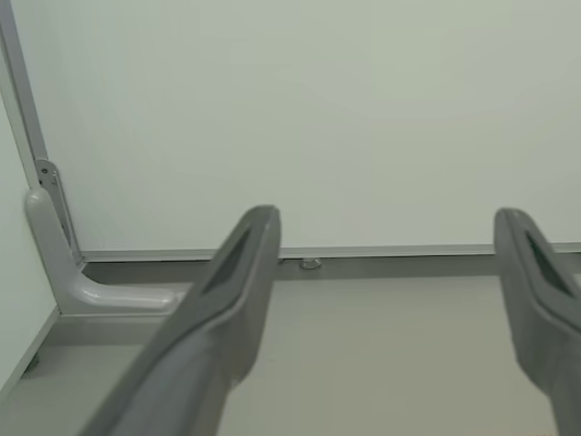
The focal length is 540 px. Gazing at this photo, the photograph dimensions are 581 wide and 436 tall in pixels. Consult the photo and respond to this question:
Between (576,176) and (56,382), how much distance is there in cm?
81.6

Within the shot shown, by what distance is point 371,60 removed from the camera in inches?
28.28

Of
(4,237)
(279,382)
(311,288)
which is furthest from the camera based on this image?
(311,288)

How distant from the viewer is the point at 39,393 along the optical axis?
76.9 centimetres

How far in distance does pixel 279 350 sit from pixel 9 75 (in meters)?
0.49

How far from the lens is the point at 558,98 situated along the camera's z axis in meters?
0.73

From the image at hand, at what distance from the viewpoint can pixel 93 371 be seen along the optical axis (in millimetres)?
793

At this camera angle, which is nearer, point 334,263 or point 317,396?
point 317,396

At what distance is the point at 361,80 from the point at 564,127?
1.039 feet

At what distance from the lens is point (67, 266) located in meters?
0.76

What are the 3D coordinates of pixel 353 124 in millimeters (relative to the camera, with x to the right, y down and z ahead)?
(92, -136, 766)

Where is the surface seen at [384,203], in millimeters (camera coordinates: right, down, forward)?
(149, -23, 832)

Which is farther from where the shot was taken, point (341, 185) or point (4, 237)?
point (341, 185)

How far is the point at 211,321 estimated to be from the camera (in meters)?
0.08

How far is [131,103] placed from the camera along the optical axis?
2.516ft

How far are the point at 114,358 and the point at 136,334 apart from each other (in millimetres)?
54

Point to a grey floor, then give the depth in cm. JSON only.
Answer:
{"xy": [348, 366], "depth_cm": 76.8}

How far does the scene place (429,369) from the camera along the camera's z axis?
0.75 metres
